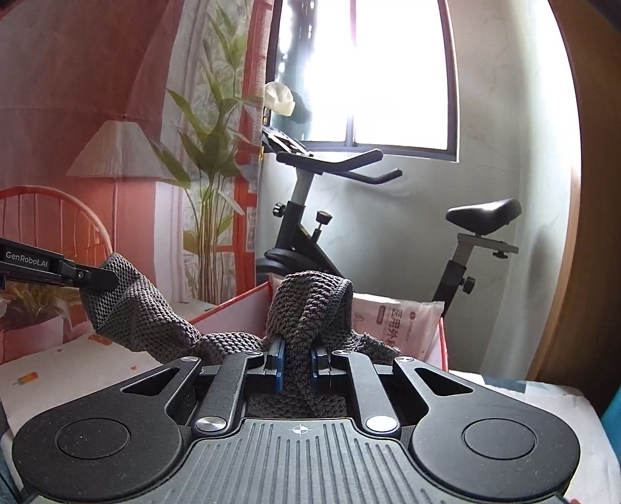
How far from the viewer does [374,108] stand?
3.958 ft

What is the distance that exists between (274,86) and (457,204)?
1052 mm

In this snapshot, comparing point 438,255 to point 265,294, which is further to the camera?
point 438,255

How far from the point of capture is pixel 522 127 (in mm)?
748

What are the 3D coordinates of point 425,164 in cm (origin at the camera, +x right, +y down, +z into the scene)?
(51.6, -42.8, 102.5)

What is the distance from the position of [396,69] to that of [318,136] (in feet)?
1.82

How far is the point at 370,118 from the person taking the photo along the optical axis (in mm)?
1229

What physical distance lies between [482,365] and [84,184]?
147.0 centimetres

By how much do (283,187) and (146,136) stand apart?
0.86 m

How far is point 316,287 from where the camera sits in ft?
0.45

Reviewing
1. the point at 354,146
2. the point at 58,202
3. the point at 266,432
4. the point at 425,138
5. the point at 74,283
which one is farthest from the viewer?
the point at 354,146

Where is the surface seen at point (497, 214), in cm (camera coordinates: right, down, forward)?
(53.6, -15.2, 62.8)

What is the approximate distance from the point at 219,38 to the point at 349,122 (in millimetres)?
810

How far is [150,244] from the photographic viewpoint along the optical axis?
0.62 meters

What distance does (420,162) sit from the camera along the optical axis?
3.391 ft

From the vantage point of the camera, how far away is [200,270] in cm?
78.0

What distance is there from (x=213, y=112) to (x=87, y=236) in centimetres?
46.4

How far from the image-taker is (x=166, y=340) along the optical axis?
16.2cm

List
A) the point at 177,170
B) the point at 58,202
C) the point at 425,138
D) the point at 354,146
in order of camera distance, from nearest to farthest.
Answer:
1. the point at 58,202
2. the point at 177,170
3. the point at 425,138
4. the point at 354,146

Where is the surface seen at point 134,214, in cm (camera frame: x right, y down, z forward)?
(-35.5, -12.5, 55.9)

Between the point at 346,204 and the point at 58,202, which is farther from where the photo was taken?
the point at 346,204

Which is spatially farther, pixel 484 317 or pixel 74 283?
pixel 484 317

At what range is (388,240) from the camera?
1156 mm
